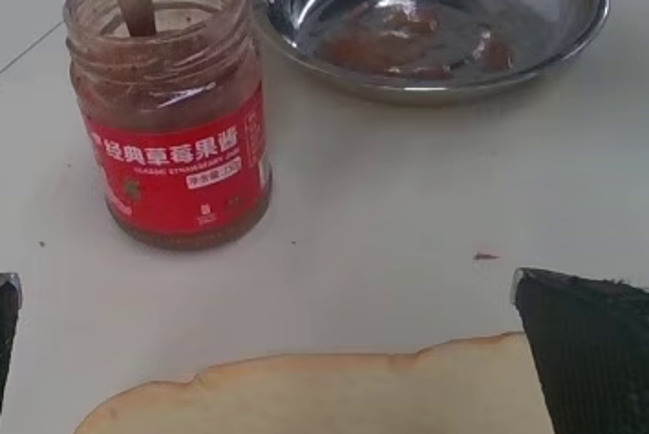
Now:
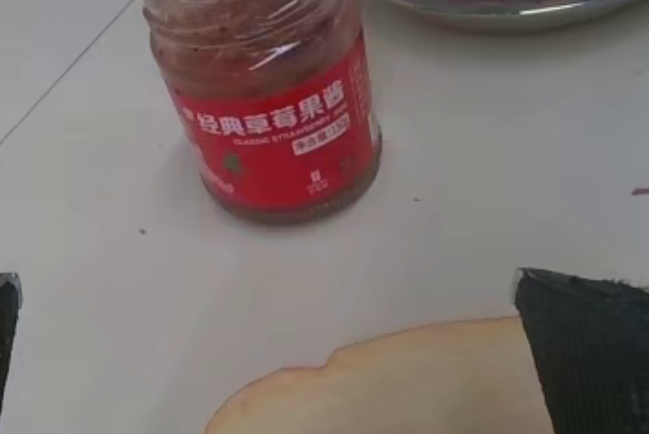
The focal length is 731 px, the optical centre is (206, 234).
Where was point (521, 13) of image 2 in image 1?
[406, 89]
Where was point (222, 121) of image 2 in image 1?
[125, 150]
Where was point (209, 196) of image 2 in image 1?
[109, 215]
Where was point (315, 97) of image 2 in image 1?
[211, 140]
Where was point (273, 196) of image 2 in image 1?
[166, 223]
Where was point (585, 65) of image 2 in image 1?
[454, 139]
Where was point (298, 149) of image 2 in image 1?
[192, 183]
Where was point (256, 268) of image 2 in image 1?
[144, 287]
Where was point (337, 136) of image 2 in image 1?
[227, 176]
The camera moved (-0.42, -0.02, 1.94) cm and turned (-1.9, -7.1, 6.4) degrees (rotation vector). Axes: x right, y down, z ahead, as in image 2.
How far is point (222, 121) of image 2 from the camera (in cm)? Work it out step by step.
In image 1: (125, 150)
Lens distortion: small
Corrected for the turn = (125, 150) rotated by (1.9, 7.1, -6.4) degrees = (205, 131)
Parallax in x = 205 − 222 = -17 px
Pixels from centre = 205 − 206 = -1 px
Depth = (focal length × move right − pixels from centre × move ahead) ÷ parallax = (731 × (-0.42) − (-1) × 1.94) ÷ (-17) = (-307.02 − (-1.94)) ÷ (-17) = -305.08 ÷ (-17) = 17.9 cm
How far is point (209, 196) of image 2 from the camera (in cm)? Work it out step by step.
In image 1: (109, 215)
Lens distortion: small
Corrected for the turn = (109, 215) rotated by (1.9, 7.1, -6.4) degrees = (197, 197)
Parallax in x = 197 − 209 = -12 px
Pixels from centre = 197 − 206 = -9 px
Depth = (focal length × move right − pixels from centre × move ahead) ÷ parallax = (731 × (-0.42) − (-9) × 1.94) ÷ (-12) = (-307.02 − (-17.46)) ÷ (-12) = -289.56 ÷ (-12) = 24.1 cm
